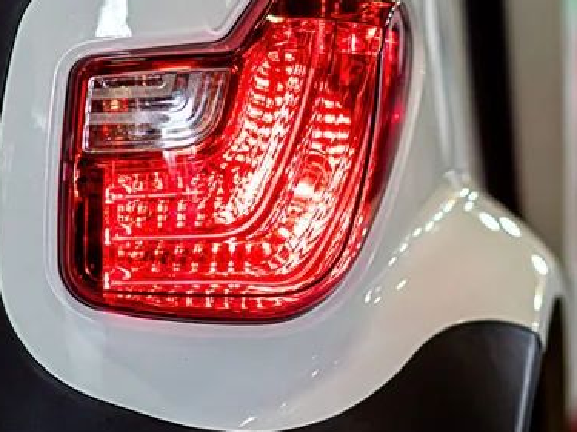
Operator: distance from the taillight housing at pixel <233, 162> to the spot at <419, 149>?
A. 0.3 ft B. 0.6 ft
Robot: B. 0.6 ft
Operator: I need the actual distance from the spot at <46, 282> to the spot at <394, 46>, not the on-screen one.
A. 1.2 ft B. 0.6 ft
Robot: A. 1.2 ft
Operator: please estimate depth for the taillight housing at pixel <233, 162>
A. 2.0 ft B. 5.3 ft C. 1.3 ft D. 3.3 ft
Robot: B. 5.3 ft
Operator: Checking: how far is the spot at <394, 46> from my camera right now?
A. 5.4 ft B. 3.2 ft
Robot: A. 5.4 ft
Operator: Along the viewing direction, how far away is the spot at <419, 149>?
A. 2.2 ft B. 5.6 ft C. 3.5 ft
Robot: B. 5.6 ft
Operator: How far back from the lens is the spot at <46, 282>?
A. 10.5 ft B. 5.1 ft
Robot: B. 5.1 ft
